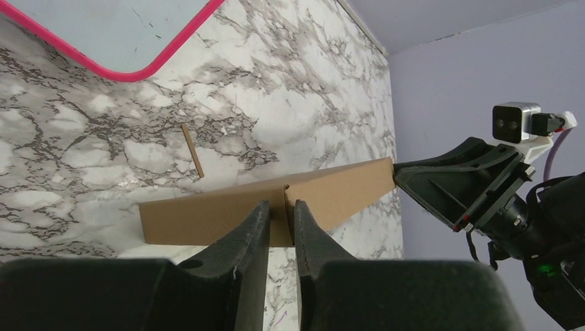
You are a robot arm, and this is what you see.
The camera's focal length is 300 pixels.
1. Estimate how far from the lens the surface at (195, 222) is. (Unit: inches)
It's about 7.1 in away.
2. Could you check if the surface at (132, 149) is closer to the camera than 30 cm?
Yes
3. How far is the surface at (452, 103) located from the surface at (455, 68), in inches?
Roughly 3.6 in in a straight line.
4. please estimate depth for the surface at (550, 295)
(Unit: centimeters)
Looks like 32.2 cm.
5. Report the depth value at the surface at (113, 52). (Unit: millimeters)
Somewhere near 172 mm.
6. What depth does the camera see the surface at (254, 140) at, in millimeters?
Approximately 331 mm.
